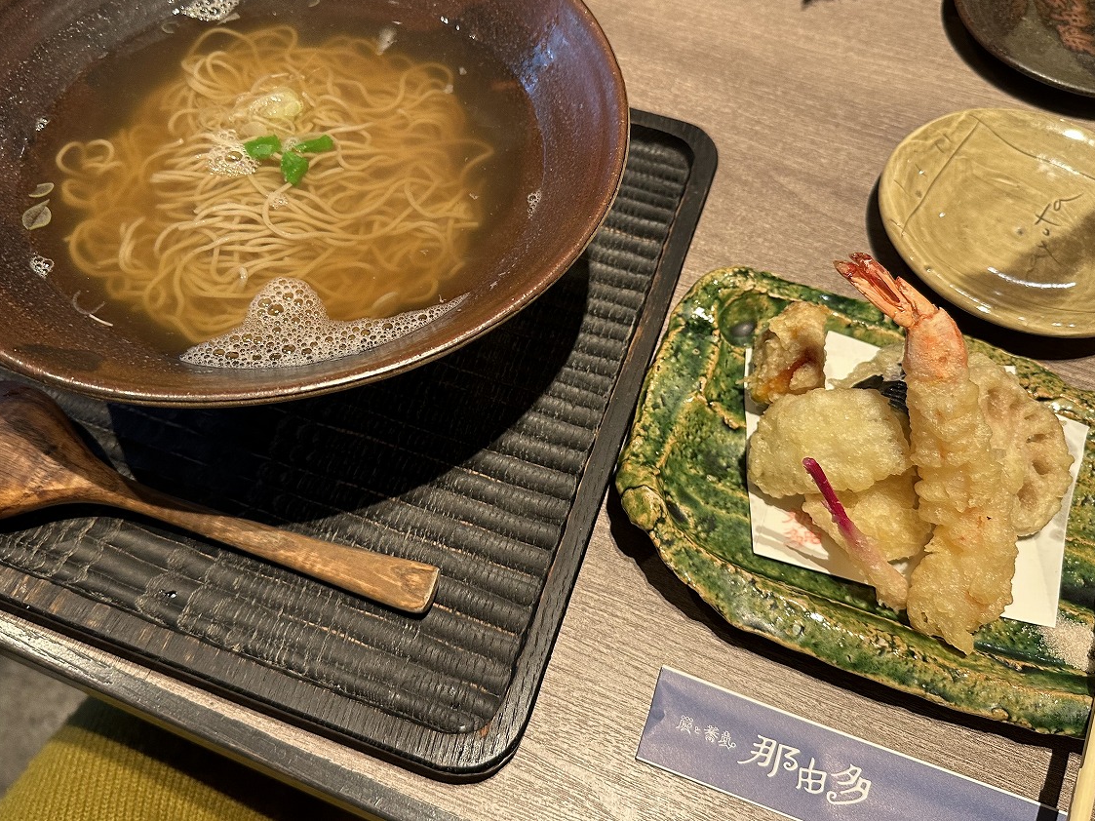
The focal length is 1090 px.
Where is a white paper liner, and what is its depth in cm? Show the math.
Pixel: (829, 558)
Edge pixels: (749, 483), (1061, 558)
Size in pixels = √((1061 - 749)² + (558 - 483)²) = 321 px
Real size ≈ 10.4 cm
Depth = focal length × real size / size in pixels = 1090 × 10.4 / 321 = 35.3 cm
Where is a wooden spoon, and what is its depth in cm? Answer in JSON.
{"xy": [59, 468], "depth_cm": 35.1}
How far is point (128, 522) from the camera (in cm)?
36.0
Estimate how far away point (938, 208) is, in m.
0.430
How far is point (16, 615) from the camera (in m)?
0.345
